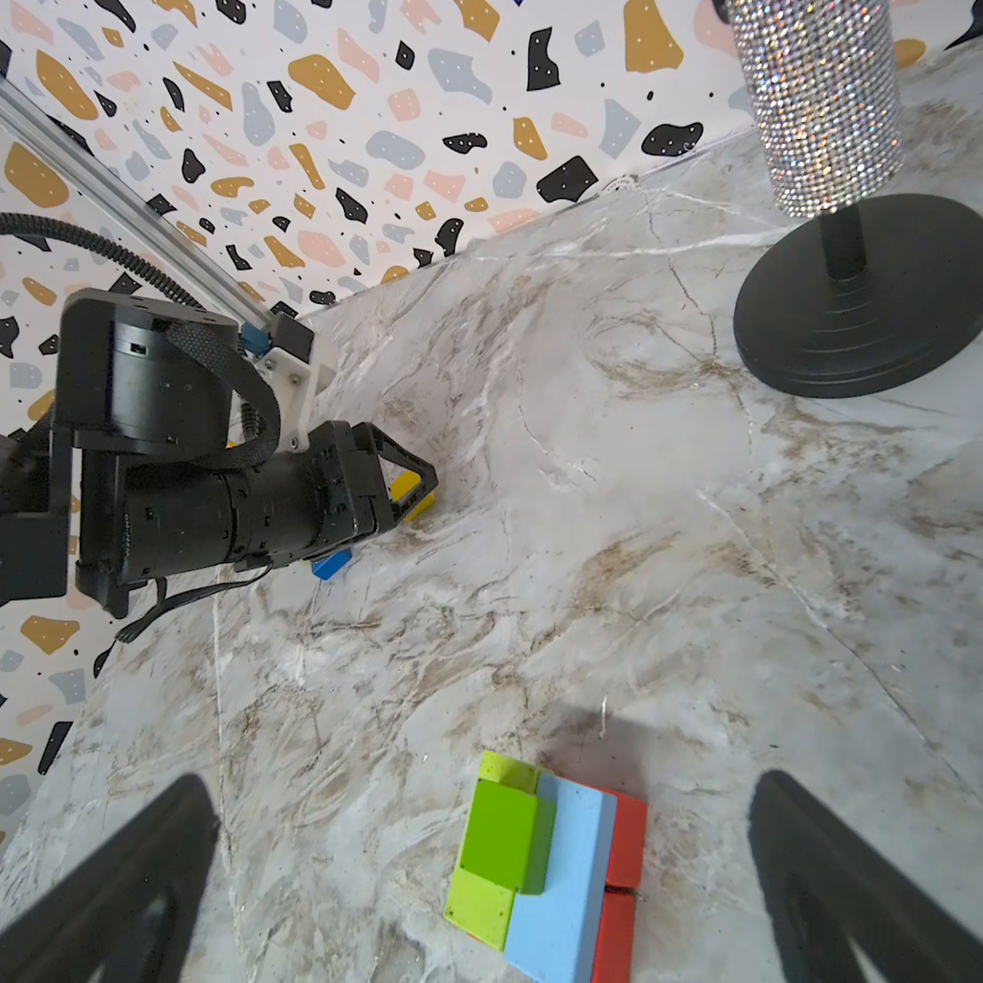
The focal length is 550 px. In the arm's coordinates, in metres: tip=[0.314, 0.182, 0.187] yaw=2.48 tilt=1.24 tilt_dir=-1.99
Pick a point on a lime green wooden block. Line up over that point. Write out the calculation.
Lime green wooden block: pixel (503, 769)
Where the gripper would land: (746, 895)
Offset right in the picture ≈ -0.075 m
Offset up in the picture ≈ 0.043 m
Picture right, in the arm's axes = (cos(yaw), sin(yaw)) = (cos(2.48), sin(2.48)) = (-0.789, 0.614)
Picture up, in the arm's axes = (-sin(yaw), cos(yaw)) = (-0.614, -0.789)
Move = offset right × picture right + offset up × picture up = -0.075 × (-0.789, 0.614) + 0.043 × (-0.614, -0.789) = (0.033, -0.080) m
Target = tip + move = (0.314, 0.182) + (0.033, -0.080) = (0.347, 0.102) m
Length of the move = √(0.033² + (-0.080)²) = 0.087 m
Lined up before moving (within 0.02 m)? 0.087 ≥ 0.02, so no
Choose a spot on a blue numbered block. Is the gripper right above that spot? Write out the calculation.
Blue numbered block: pixel (552, 936)
Where the gripper would land: (746, 895)
Offset right in the picture ≈ -0.058 m
Offset up in the picture ≈ -0.011 m
Picture right, in the arm's axes = (cos(yaw), sin(yaw)) = (cos(2.48), sin(2.48)) = (-0.789, 0.614)
Picture up, in the arm's axes = (-sin(yaw), cos(yaw)) = (-0.614, -0.789)
Move = offset right × picture right + offset up × picture up = -0.058 × (-0.789, 0.614) + (-0.011) × (-0.614, -0.789) = (0.053, -0.027) m
Target = tip + move = (0.314, 0.182) + (0.053, -0.027) = (0.367, 0.155) m
Length of the move = √(0.053² + (-0.027)²) = 0.059 m
Lined up (within 0.02 m)? 0.059 ≥ 0.02, so no
